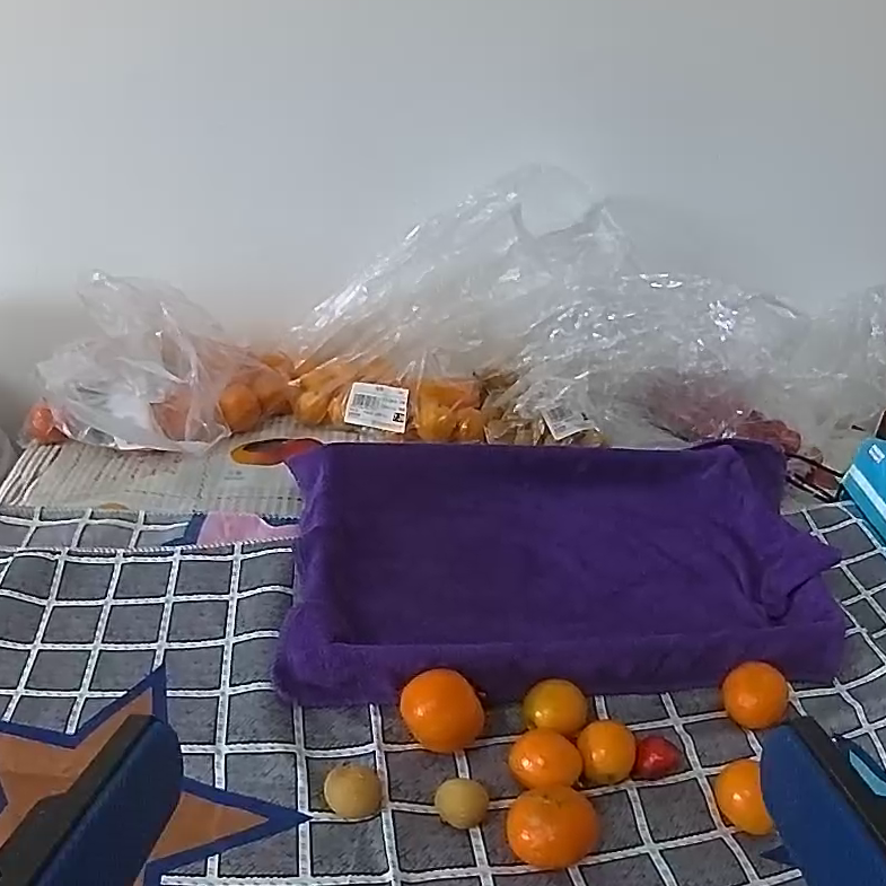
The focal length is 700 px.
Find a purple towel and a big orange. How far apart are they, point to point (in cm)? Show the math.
Purple towel: pixel (514, 567), depth ≈ 46.5 cm
Big orange: pixel (438, 704), depth ≈ 33.0 cm
Difference across the image ≈ 7.4 cm
Depth difference = 46.5 - 33.0 = 13.5 cm
Straight-line distance = √(difference across the image² + depth difference²) = √(7.4² + 13.5²) = 15.4 cm
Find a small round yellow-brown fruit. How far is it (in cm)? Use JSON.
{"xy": [463, 801], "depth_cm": 30.5}
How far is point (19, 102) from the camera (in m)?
0.454
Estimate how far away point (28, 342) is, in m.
0.592
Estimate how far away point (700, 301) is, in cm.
47.9
